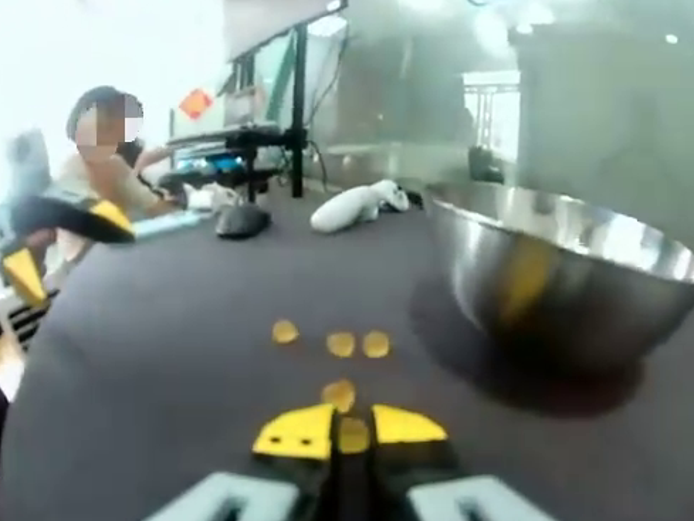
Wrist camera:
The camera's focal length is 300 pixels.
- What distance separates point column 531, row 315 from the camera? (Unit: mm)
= 102
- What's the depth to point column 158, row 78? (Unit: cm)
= 276.5
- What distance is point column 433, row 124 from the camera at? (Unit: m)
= 0.667
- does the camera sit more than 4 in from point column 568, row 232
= yes
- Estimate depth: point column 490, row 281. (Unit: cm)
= 11.3
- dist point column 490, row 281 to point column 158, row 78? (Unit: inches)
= 172.1
